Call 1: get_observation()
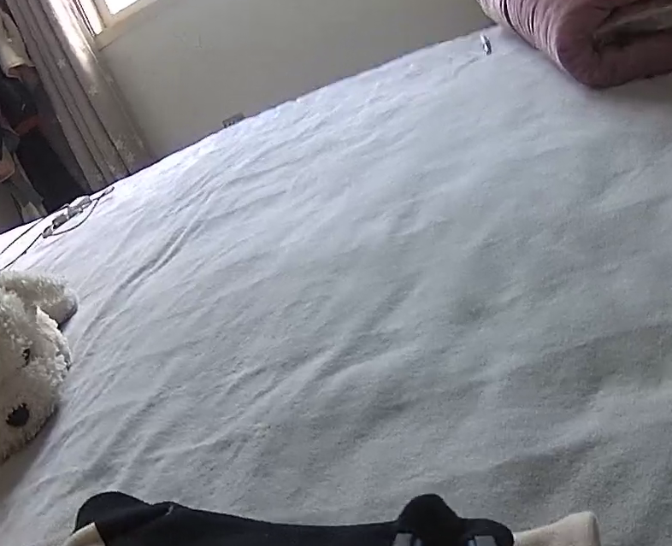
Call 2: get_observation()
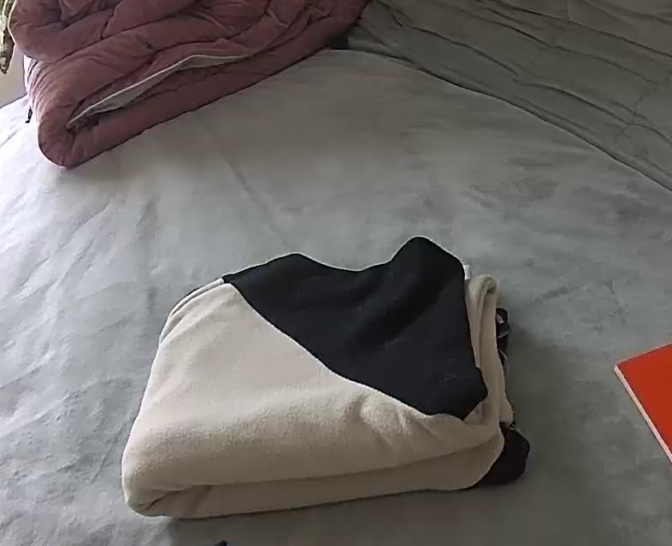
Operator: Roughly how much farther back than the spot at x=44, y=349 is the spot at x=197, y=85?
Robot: 35.7 cm
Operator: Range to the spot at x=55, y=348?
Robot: 46.1 cm
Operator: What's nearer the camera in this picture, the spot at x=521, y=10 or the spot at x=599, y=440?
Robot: the spot at x=599, y=440
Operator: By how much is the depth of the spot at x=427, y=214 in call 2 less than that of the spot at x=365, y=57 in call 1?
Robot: 174.9 cm
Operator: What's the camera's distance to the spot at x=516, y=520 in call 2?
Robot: 26.0 cm
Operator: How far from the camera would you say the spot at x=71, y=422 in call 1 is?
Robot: 42.7 cm
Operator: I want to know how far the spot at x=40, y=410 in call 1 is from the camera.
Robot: 44.6 cm
